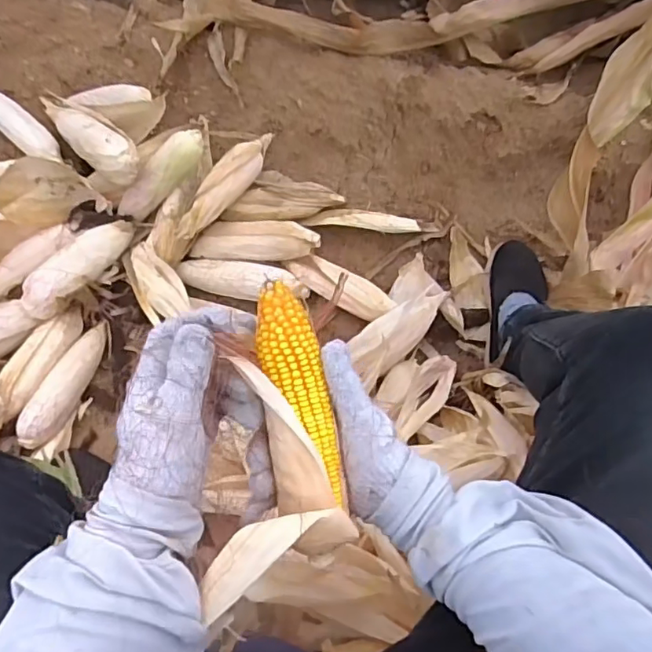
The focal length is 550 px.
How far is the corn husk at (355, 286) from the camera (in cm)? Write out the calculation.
Edges: (288, 261), (385, 313)
Real size ≈ 17.8 cm
Size in the image = √((385 − 288)² + (313 − 261)²) = 110 px
Depth = focal length × real size / size in the image = 550 × 17.8 / 110 = 89.0 cm
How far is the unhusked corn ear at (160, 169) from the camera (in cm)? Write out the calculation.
Edges: (201, 132), (121, 215)
Real size ≈ 18.1 cm
Size in the image = √((201 − 121)² + (215 − 132)²) = 115 px
Depth = focal length × real size / size in the image = 550 × 18.1 / 115 = 86.6 cm
